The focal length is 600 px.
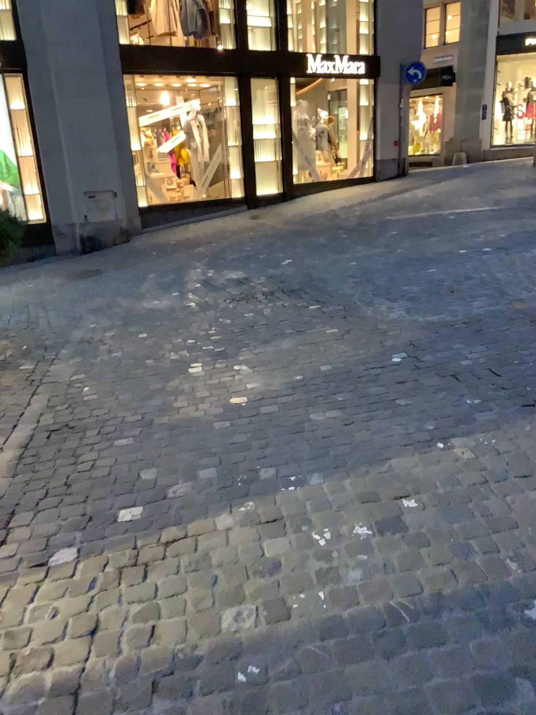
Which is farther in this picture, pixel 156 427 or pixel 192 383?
pixel 192 383

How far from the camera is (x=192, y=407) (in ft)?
11.2

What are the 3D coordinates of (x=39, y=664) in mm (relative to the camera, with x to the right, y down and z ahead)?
(-645, 893, 1687)

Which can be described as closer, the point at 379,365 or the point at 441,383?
the point at 441,383

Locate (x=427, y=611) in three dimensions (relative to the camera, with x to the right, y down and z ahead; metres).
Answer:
(0.46, 0.75, 1.70)

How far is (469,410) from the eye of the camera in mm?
2932

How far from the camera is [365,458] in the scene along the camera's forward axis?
2617 millimetres

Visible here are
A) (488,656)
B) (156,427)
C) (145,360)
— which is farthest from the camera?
(145,360)

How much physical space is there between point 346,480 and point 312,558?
516 millimetres

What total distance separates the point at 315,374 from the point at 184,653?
2.22m

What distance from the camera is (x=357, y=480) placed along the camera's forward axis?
8.02 feet

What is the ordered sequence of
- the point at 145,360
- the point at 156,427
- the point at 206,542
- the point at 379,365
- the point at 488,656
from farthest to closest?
the point at 145,360 → the point at 379,365 → the point at 156,427 → the point at 206,542 → the point at 488,656

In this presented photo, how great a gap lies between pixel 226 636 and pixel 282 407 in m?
1.65

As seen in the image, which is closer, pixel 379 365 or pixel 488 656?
pixel 488 656

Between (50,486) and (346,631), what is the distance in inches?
64.0

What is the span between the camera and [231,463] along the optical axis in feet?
8.95

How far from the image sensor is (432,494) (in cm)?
227

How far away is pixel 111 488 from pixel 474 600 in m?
1.58

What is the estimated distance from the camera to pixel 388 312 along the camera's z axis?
4.82 metres

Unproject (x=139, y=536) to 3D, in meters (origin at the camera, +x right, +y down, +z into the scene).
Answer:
(-0.48, 0.71, 2.25)

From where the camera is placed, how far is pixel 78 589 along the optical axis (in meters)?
1.99

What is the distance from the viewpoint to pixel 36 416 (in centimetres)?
361

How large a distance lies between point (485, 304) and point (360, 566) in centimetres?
324
